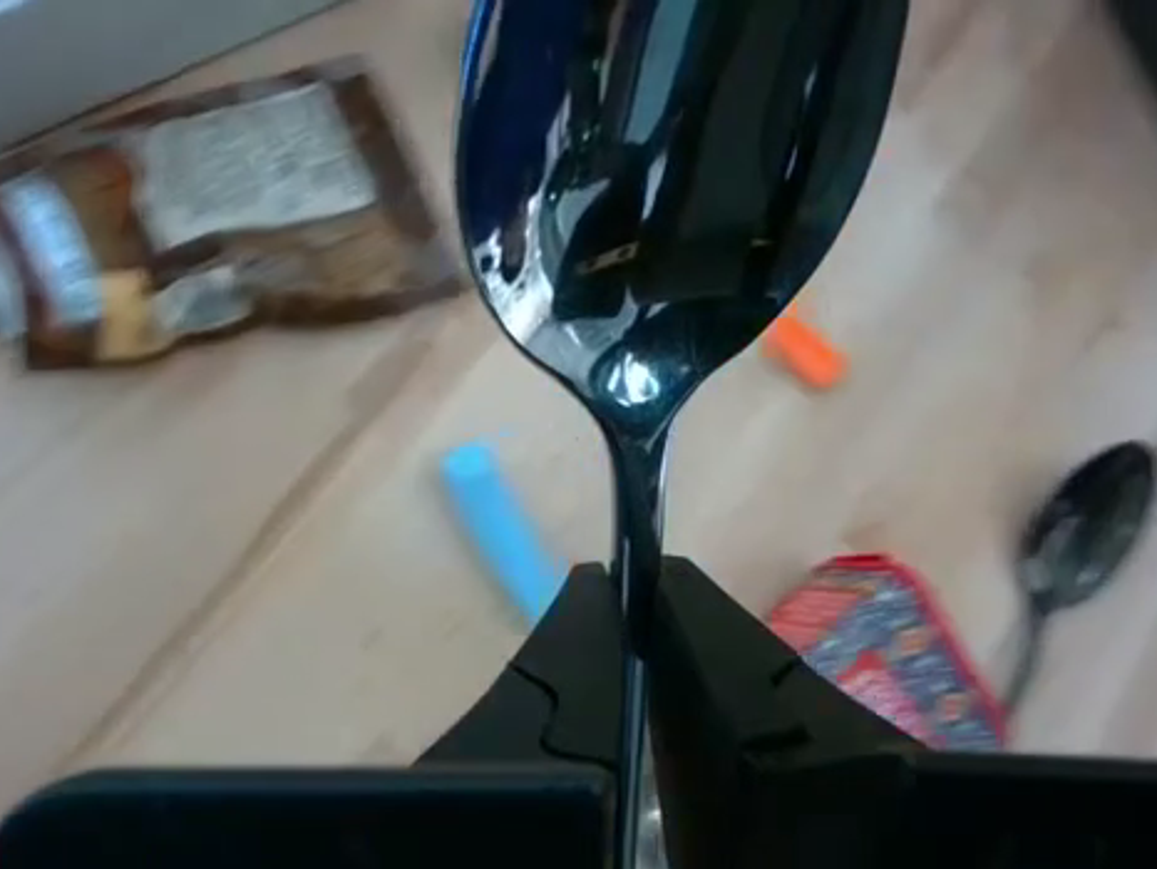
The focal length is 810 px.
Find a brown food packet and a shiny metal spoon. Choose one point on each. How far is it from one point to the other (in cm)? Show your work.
Brown food packet: pixel (192, 212), depth ≈ 21.2 cm
Shiny metal spoon: pixel (676, 202), depth ≈ 9.0 cm
Gap in the image plane ≈ 11.4 cm
Depth gap = 21.2 − 9.0 = 12.2 cm
Straight-line distance = √(gap in the image plane² + depth gap²) = √(11.4² + 12.2²) = 16.7 cm
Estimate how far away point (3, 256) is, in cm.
17.8
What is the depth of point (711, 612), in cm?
8.8
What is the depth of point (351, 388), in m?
0.233
